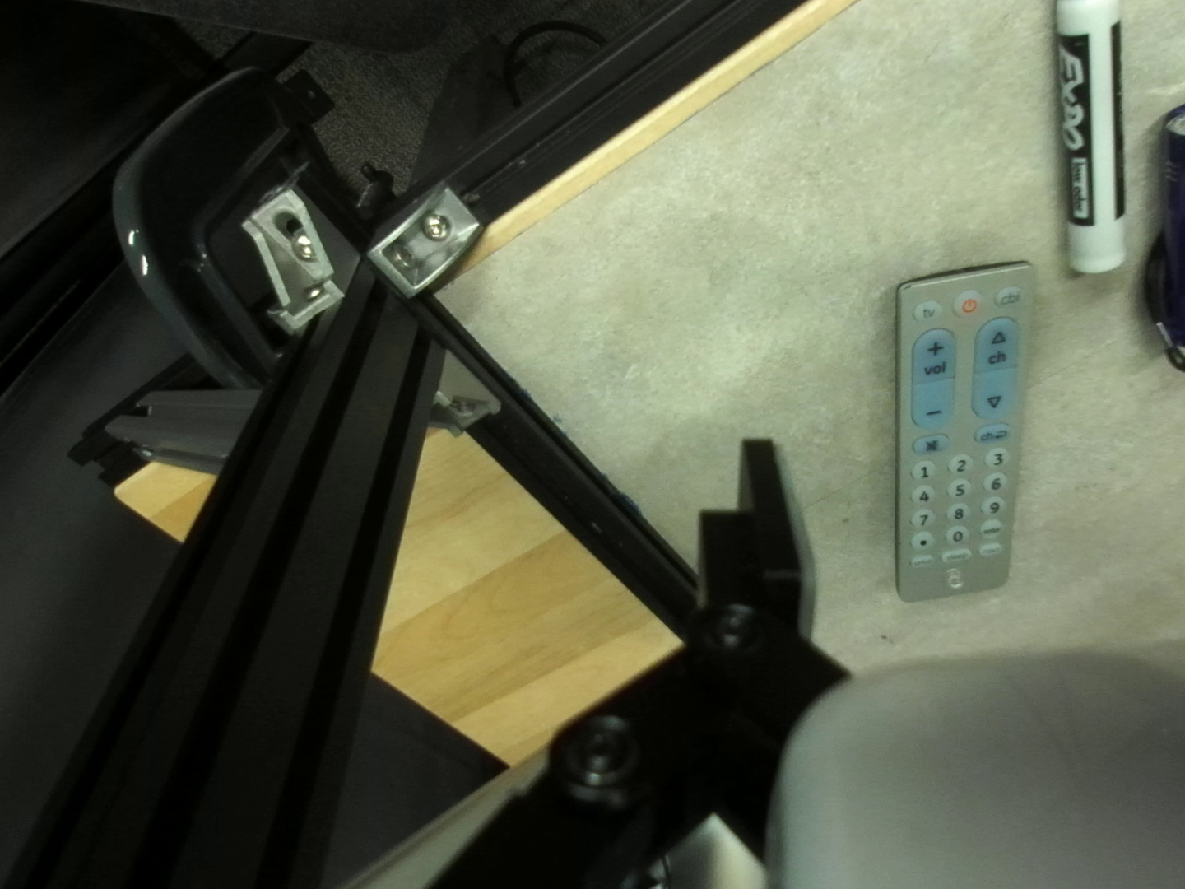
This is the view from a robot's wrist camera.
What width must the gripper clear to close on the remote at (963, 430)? 0.049m
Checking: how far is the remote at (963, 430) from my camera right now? 0.335m
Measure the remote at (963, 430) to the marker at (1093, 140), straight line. 0.109m
